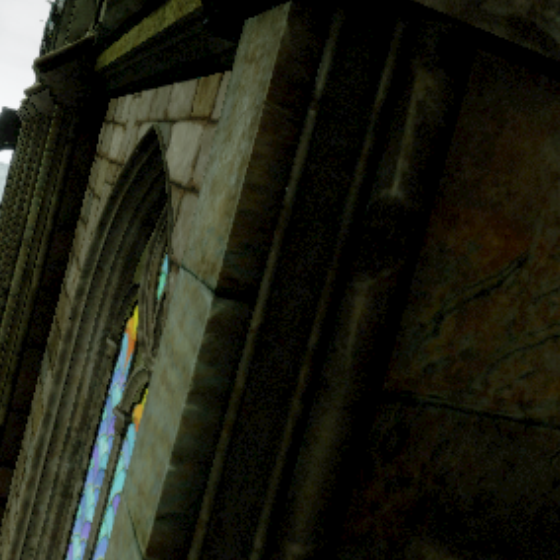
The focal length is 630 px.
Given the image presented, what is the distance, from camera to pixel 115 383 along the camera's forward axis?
5659mm

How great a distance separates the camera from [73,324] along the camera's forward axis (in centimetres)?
572

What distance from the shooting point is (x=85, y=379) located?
227 inches

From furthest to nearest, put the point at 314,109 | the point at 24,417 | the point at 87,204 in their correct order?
the point at 24,417, the point at 87,204, the point at 314,109

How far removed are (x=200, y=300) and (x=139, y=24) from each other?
11.9 feet

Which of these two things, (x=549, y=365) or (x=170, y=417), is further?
(x=549, y=365)

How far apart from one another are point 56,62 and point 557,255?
19.6 ft

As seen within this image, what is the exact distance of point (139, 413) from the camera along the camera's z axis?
4859 mm

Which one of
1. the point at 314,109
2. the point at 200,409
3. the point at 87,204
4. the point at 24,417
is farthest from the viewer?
the point at 24,417

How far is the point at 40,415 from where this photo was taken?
20.3 ft

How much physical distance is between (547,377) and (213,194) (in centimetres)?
72

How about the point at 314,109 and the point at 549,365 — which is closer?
the point at 314,109

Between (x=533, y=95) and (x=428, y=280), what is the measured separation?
0.38m

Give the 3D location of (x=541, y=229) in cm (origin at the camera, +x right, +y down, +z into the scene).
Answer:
(47, -10, 122)

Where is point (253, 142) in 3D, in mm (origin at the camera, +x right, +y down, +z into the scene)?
(-51, -241, 1073)

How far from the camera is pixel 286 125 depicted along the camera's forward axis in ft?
3.51

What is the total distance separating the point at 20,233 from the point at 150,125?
28.8 feet

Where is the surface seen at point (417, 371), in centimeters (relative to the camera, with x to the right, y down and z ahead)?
(23, 15, 118)

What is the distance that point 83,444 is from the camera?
581 centimetres

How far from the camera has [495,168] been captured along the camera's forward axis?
114 cm

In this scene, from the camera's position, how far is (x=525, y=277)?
1226 millimetres

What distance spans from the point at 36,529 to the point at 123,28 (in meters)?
4.63

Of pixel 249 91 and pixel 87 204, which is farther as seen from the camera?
pixel 87 204
